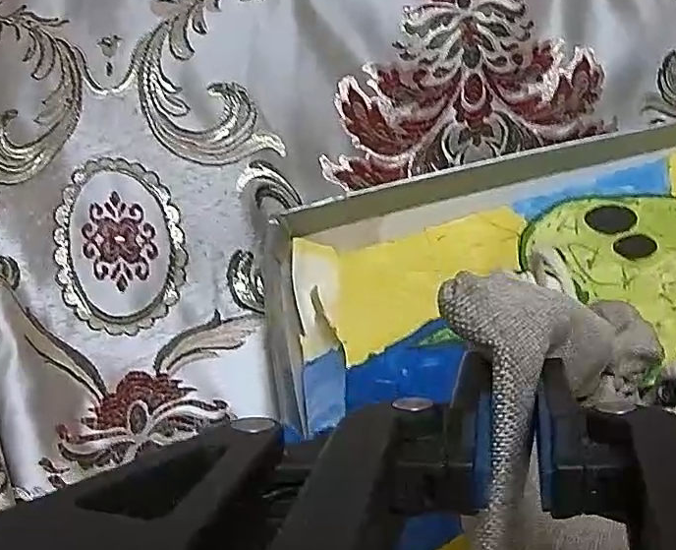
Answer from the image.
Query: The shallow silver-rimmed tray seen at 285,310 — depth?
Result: 303 mm
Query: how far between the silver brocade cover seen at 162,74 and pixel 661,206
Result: 262 mm
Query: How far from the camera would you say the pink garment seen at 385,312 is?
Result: This photo doesn't show any pink garment.
